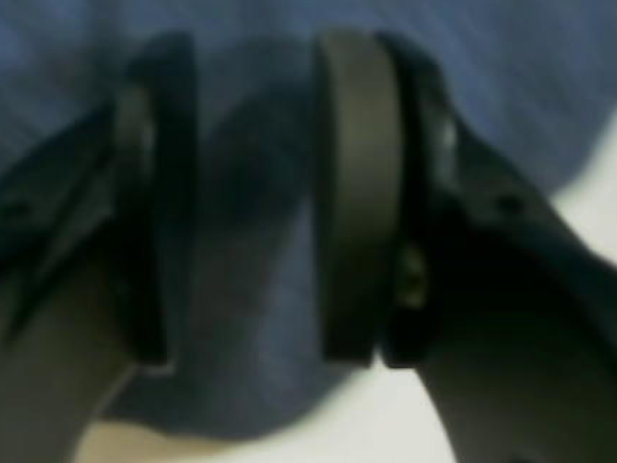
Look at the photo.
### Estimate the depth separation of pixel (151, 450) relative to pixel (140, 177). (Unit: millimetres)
93 mm

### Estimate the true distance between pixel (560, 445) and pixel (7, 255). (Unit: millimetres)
55 mm

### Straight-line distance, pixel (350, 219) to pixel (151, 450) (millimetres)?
112 mm

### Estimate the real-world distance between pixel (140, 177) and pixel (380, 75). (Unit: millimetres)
30 mm

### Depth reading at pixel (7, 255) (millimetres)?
77 mm

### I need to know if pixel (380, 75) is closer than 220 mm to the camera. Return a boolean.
true

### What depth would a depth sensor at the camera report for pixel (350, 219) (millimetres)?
89 mm

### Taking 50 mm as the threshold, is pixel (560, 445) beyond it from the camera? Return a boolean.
true

